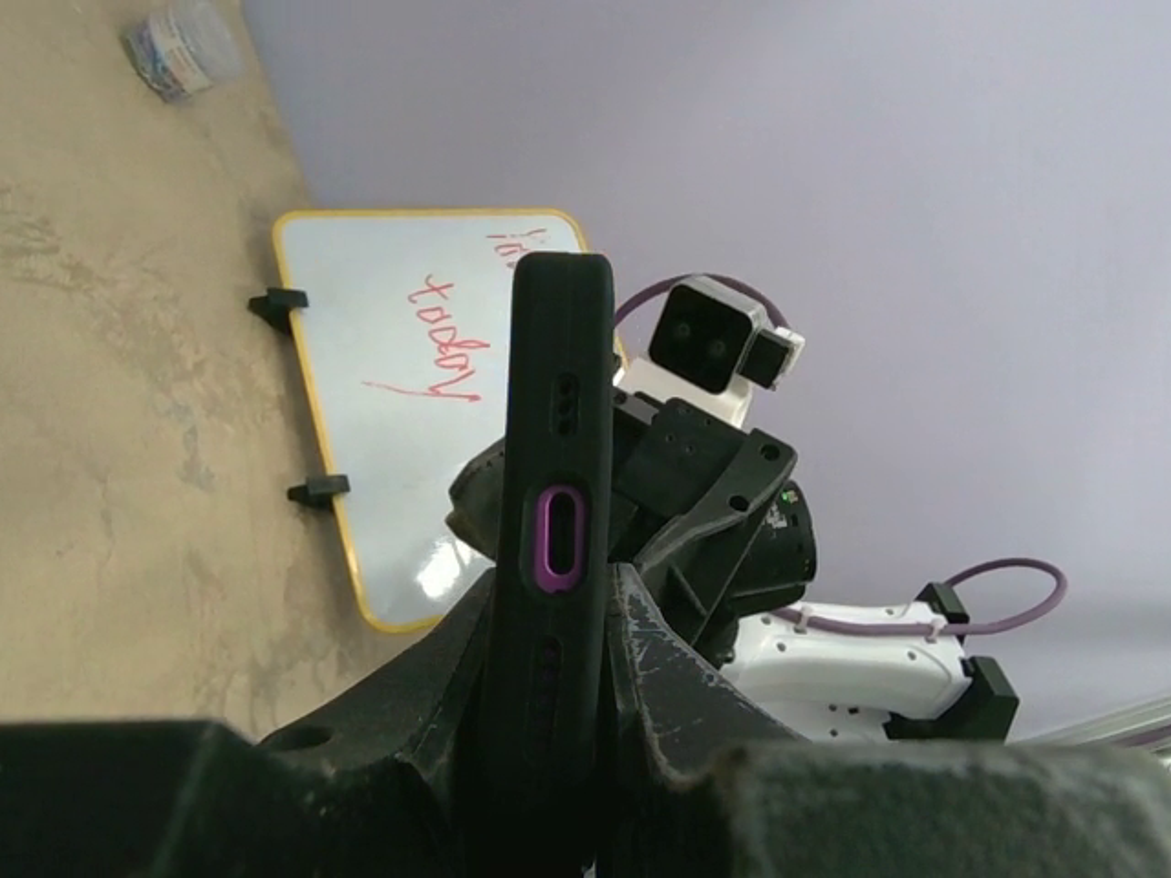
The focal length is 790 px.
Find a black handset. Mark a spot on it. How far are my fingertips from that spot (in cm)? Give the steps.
Where the fingertips would meet: at (563, 580), depth ≈ 14.8 cm
Black handset: at (537, 708), depth ≈ 8.3 cm
Forward = object depth − fingertip depth = 8.3 − 14.8 = -6.5 cm
Right of the fingertips ≈ 0.1 cm
Down from the fingertips ≈ 0.3 cm
Distance = √(forward² + right² + down²) = √((-6.5)² + 0.1² + 0.3²) = 6.5 cm
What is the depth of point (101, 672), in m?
0.342
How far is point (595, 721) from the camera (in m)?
0.084
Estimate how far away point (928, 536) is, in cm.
80.6
